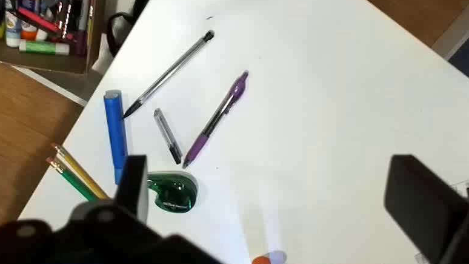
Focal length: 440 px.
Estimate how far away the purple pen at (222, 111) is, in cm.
53.4
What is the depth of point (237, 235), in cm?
59.1
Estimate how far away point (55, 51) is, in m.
0.75
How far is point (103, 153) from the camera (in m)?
0.54
